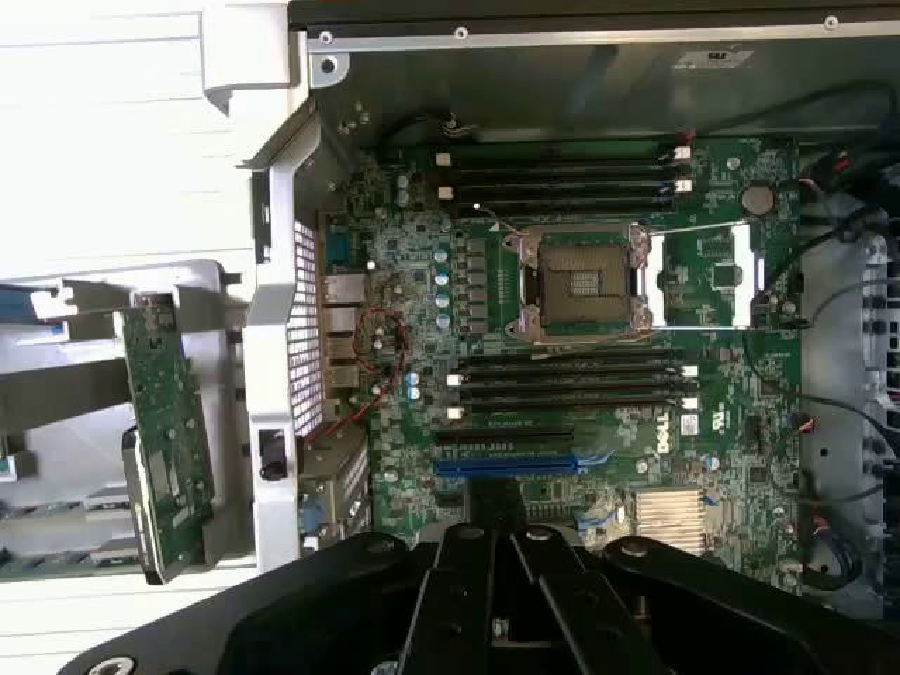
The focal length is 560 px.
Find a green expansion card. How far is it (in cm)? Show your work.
Pixel: (166, 456)
Edges: (143, 295), (182, 568)
Apparent size = √((182 - 143)² + (568 - 295)²) = 276 px
Actual size ≈ 16.5 cm
Depth = focal length × actual size / apparent size = 560 × 16.5 / 276 = 33.5 cm
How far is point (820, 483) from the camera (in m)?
0.367
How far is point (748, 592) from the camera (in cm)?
8.8
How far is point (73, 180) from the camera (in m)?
0.380
